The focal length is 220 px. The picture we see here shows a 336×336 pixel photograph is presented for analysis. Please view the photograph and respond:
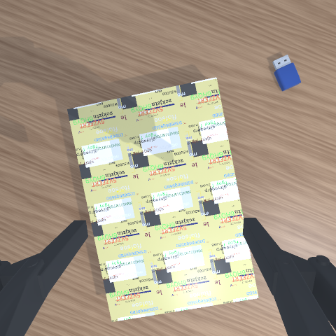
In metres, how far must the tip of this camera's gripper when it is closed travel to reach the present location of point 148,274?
0.09

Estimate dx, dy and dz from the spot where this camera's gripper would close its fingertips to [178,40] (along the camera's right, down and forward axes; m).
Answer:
(0.012, -0.159, 0.084)

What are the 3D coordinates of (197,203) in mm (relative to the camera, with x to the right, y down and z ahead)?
(26, 31, 191)

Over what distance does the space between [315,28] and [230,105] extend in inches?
4.19

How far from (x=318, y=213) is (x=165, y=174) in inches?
6.05

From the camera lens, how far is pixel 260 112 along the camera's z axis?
208 mm

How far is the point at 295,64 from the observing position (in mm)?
203

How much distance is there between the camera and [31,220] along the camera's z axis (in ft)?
0.77

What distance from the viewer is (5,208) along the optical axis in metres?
0.24

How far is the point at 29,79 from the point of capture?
0.23m

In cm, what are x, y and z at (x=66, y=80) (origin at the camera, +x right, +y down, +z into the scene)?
(-10.1, -8.8, 22.5)

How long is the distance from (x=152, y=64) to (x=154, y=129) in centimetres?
7.1

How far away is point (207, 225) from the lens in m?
0.19

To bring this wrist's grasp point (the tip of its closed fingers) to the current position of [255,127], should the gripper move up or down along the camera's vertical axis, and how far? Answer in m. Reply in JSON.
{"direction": "up", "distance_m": 0.074}

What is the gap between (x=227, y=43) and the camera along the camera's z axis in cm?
20.8

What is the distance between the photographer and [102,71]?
8.71 inches

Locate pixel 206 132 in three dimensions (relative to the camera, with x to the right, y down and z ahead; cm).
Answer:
(3.4, -3.1, 18.8)

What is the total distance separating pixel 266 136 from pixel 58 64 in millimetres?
217

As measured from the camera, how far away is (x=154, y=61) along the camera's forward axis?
216 mm

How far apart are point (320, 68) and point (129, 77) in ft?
0.60

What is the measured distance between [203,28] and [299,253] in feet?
0.78
